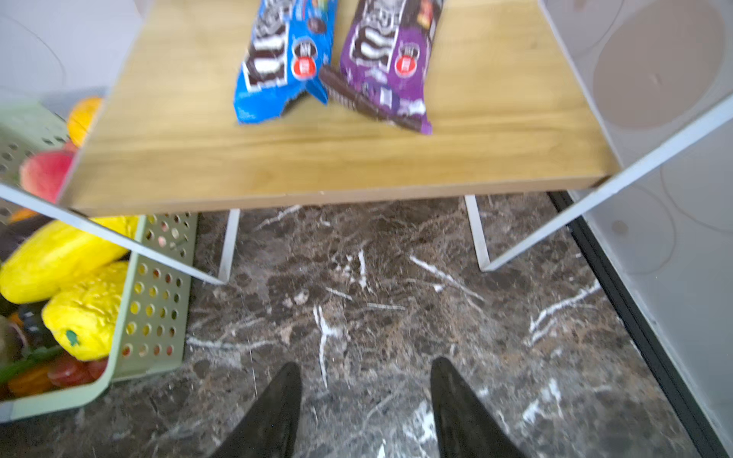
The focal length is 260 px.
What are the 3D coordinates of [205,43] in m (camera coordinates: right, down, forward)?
(-0.112, -0.120, 0.178)

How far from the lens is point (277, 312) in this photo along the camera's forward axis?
26.7cm

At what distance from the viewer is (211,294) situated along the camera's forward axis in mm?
277

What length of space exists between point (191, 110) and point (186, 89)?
19 mm

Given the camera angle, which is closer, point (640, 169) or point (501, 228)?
point (640, 169)

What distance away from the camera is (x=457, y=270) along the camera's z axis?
274 mm

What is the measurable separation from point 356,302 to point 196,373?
0.167 m

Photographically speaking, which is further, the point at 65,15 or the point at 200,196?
the point at 65,15

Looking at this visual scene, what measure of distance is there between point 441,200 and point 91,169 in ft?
0.961

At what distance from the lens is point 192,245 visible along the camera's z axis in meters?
0.289

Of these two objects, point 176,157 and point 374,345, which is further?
point 374,345

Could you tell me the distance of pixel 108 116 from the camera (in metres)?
0.156

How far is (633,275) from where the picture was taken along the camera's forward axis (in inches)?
11.77

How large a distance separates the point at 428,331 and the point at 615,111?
0.303 m

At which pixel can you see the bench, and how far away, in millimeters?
(377, 302), 266 millimeters

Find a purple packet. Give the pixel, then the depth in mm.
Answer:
[390,59], 135 mm

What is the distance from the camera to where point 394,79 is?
0.132 m

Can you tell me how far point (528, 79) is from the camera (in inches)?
5.94

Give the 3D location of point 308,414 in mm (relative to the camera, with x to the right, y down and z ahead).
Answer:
(-53, 159, 232)

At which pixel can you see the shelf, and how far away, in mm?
(317, 166), 135 mm
